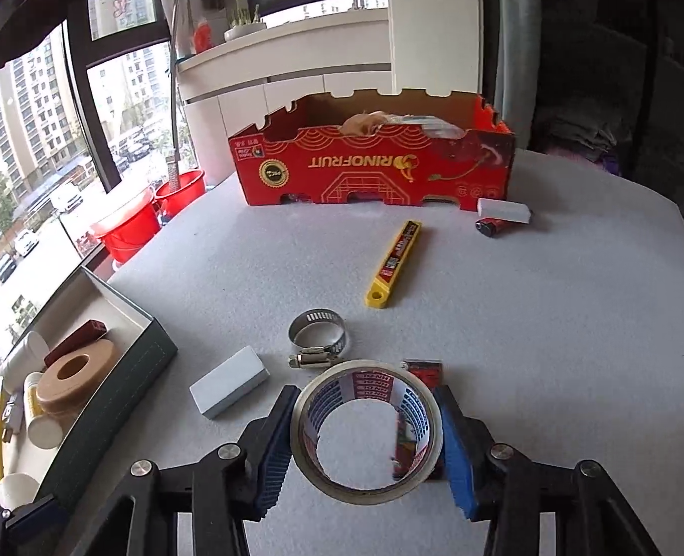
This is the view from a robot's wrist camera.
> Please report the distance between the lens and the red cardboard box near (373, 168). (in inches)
About 11.4 in.
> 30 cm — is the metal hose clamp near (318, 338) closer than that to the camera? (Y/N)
Y
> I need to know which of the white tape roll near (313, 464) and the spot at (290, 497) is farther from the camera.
Looks like the spot at (290, 497).
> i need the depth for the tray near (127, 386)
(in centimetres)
Depth: 16.4 cm.
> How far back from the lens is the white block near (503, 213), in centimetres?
25.5 cm.
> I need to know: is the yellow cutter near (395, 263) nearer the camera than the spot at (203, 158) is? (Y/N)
Y
